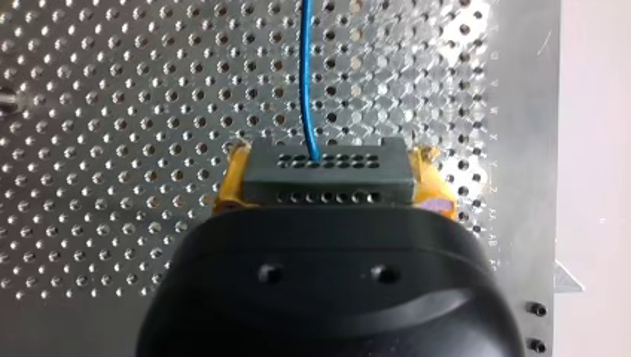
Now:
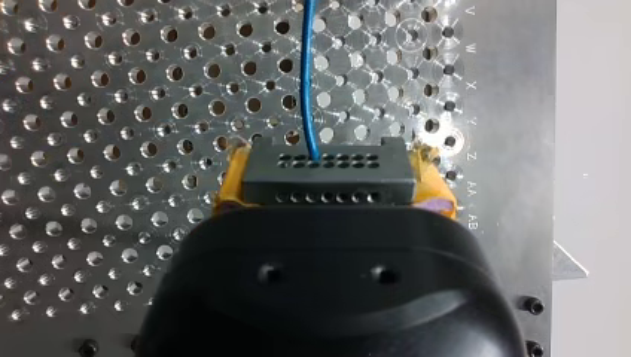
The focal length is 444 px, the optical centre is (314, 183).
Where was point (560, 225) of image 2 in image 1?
[561, 248]
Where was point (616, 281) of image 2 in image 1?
[608, 297]
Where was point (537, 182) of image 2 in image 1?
[543, 212]
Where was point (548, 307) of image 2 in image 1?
[550, 312]
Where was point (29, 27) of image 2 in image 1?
[179, 85]
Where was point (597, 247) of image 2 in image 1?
[592, 268]
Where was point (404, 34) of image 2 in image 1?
[443, 99]
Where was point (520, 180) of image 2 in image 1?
[529, 210]
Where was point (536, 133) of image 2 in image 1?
[542, 175]
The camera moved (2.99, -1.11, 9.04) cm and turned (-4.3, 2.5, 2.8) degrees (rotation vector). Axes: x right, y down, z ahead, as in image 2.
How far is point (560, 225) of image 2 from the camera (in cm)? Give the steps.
Same point in image 1: (561, 248)
Lens distortion: small
With the camera's turn undone = (561, 248) rotated by (4.3, -2.5, -2.8) degrees = (537, 202)
Disparity in x = 537 - 560 = -23 px
Pixels from centre = 537 - 314 = 223 px
Depth = (focal length · move right - pixels from centre · move ahead) / disparity = (444 · 2.99 - 223 · 9.04) / (-23) = (1327.56 - 2015.92) / (-23) = -688.36 / (-23) = 29.9 cm
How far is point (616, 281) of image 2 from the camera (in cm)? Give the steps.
Same point in image 1: (608, 297)
Lens distortion: small
With the camera's turn undone = (608, 297) rotated by (4.3, -2.5, -2.8) degrees = (581, 246)
Disparity in x = 581 - 616 = -35 px
Pixels from centre = 581 - 314 = 267 px
Depth = (focal length · move right - pixels from centre · move ahead) / disparity = (444 · 2.99 - 267 · 9.04) / (-35) = (1327.56 - 2413.68) / (-35) = -1086.12 / (-35) = 31.0 cm
